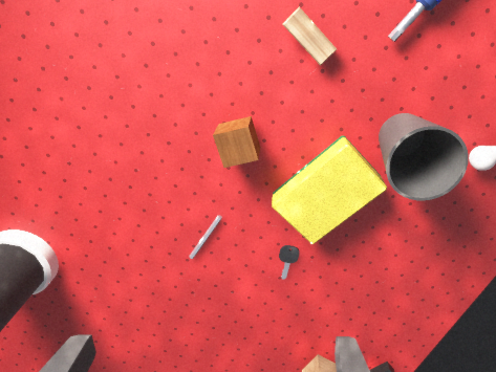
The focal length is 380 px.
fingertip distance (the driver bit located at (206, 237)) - 355 millimeters
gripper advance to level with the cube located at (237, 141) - 273 millimeters
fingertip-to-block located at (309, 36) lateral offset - Right by 47 millimeters
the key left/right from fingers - Right by 28 millimeters
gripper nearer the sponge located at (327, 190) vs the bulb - The sponge
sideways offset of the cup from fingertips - Right by 173 millimeters
